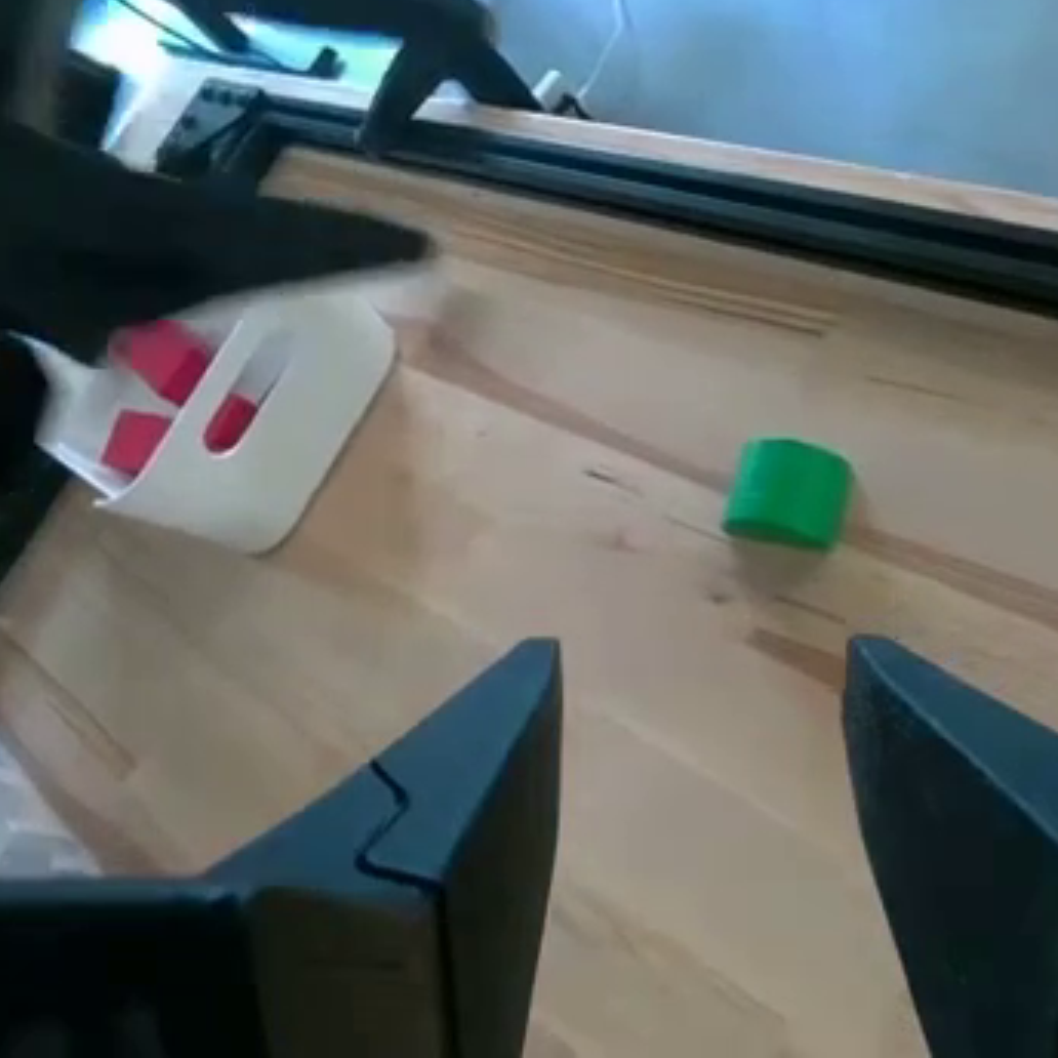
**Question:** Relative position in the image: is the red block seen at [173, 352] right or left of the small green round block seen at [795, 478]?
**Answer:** left

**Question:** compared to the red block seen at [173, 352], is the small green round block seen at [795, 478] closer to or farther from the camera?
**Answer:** closer

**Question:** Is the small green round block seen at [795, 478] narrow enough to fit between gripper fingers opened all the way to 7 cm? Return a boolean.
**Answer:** true

